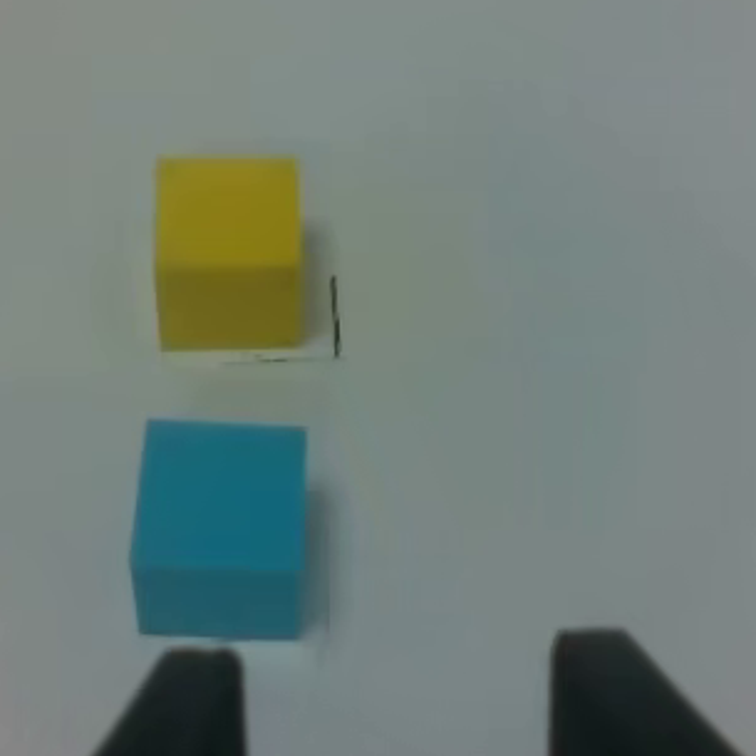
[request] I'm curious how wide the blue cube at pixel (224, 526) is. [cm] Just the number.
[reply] 4.2
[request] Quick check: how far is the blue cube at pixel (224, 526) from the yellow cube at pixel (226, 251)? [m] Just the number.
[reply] 0.085
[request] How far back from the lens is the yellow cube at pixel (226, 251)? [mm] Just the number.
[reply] 413
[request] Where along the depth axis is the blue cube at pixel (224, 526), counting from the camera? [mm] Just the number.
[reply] 364
